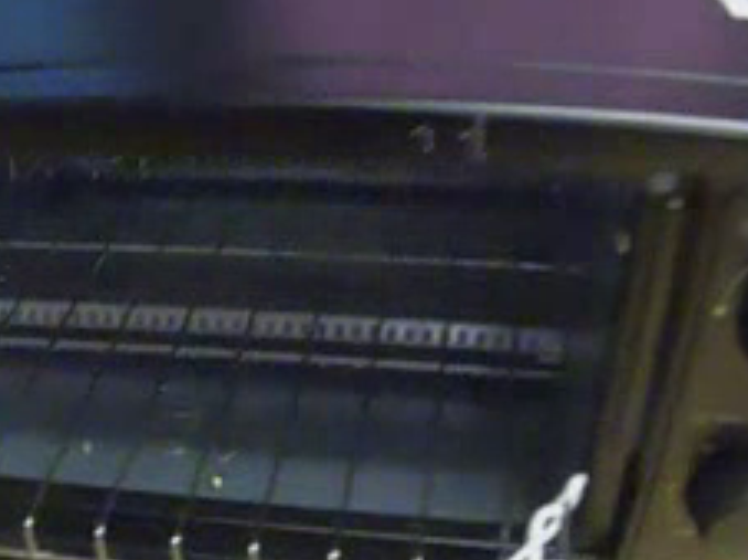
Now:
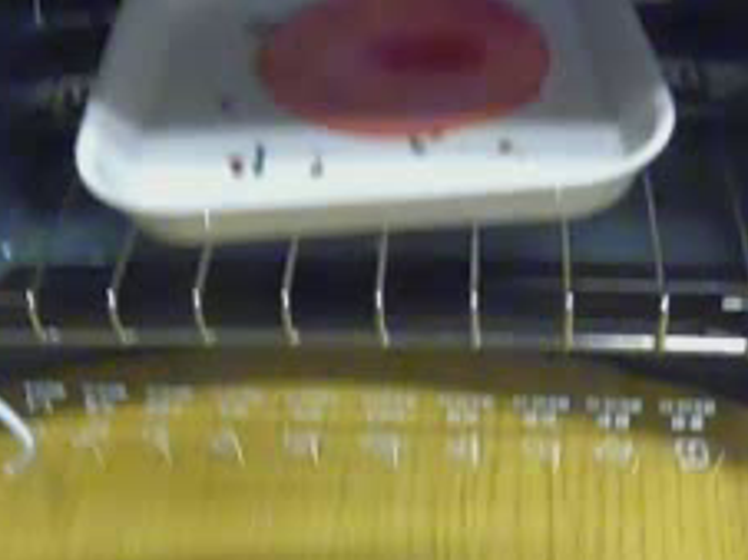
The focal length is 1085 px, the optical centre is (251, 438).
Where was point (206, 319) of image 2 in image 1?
[36, 539]
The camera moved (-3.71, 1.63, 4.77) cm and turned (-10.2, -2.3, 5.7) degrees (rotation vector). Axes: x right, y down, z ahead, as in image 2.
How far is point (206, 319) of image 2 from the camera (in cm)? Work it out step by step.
Match in image 1: (36, 539)
Lens distortion: too large to triangulate
Depth by eye ≈ 26.3 cm
